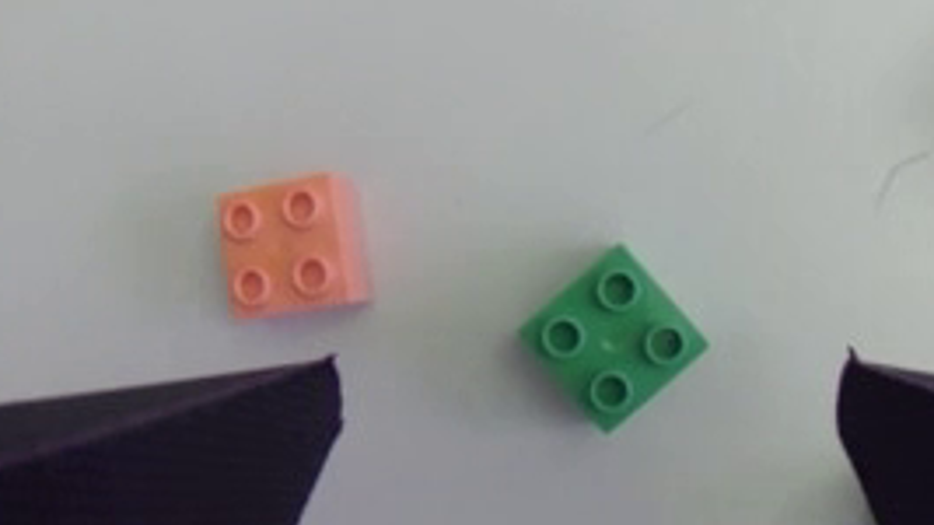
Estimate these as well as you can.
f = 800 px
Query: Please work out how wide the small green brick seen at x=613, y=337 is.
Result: Around 3.0 centimetres, I'd say.
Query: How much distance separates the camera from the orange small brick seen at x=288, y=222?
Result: I'd say 17.5 centimetres.
